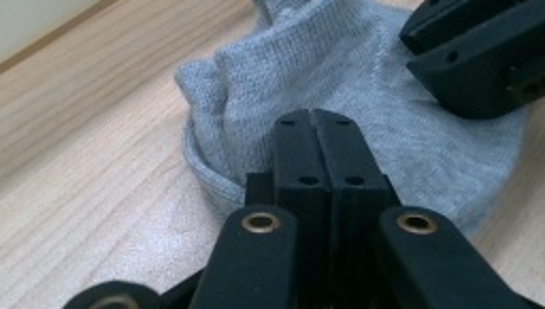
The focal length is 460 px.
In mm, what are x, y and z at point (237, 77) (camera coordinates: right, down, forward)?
(-7, -15, 91)

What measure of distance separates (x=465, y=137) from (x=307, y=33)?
0.136 feet

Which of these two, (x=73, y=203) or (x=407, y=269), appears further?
(x=73, y=203)

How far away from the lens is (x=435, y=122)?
10.4cm

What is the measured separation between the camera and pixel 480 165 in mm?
99

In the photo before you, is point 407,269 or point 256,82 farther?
point 256,82

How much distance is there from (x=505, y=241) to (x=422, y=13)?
0.057 m

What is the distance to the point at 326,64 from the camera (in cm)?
10.6

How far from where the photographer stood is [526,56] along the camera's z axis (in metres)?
0.097

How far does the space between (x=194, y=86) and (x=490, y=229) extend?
7.7cm

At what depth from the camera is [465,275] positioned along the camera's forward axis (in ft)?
0.163

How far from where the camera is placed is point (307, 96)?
0.339ft

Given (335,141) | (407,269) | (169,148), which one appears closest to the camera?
(407,269)

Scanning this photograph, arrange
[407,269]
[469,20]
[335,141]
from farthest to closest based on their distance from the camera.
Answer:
[469,20], [335,141], [407,269]

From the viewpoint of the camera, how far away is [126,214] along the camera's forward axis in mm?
120

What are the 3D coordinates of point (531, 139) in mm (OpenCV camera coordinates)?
(69, -4, 124)

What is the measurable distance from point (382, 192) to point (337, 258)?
0.012 meters

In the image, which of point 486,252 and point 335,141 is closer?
point 335,141

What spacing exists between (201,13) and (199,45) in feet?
0.050

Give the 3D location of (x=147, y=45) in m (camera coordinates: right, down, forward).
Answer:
(-0.041, -0.036, 0.150)

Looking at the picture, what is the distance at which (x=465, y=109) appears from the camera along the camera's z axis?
0.103m

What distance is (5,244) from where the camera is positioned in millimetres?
118

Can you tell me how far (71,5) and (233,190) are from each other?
3.84 inches
